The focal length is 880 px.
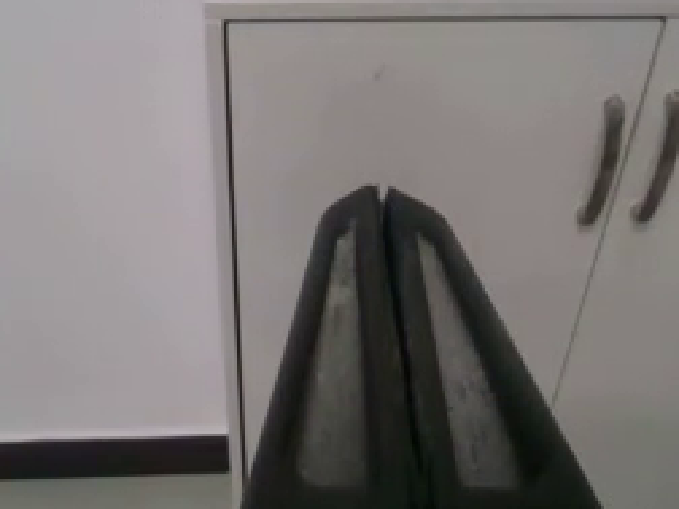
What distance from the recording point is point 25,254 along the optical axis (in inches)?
37.63

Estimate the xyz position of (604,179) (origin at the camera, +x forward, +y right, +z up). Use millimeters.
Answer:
(593, 176, 50)

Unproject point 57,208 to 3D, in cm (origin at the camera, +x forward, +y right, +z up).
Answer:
(91.9, -29.7, 4.8)

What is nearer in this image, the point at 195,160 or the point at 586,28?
the point at 586,28

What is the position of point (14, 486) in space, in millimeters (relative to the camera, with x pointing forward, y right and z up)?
(1160, -434, -310)

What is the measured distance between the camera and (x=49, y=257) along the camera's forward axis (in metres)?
0.962

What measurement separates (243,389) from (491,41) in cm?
32.2

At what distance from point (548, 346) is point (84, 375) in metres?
0.623

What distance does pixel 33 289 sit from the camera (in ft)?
3.244

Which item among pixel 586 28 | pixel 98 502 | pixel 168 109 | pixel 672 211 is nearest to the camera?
pixel 586 28

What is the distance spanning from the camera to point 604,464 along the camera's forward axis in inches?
32.70

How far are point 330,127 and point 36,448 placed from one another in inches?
31.02

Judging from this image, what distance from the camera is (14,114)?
2.764 feet

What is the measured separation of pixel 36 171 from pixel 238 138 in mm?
429

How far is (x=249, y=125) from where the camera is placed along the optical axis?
53.0cm

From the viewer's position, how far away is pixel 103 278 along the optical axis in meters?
0.988

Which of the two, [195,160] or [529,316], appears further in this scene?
[195,160]

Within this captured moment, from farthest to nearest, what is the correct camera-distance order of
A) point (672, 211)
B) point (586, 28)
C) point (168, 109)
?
point (168, 109) > point (672, 211) > point (586, 28)

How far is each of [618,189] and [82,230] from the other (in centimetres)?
57.4

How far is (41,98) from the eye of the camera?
833 millimetres

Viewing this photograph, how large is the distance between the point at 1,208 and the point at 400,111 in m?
0.540

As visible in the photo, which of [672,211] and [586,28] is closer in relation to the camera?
[586,28]

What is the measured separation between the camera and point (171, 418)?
1.160 metres
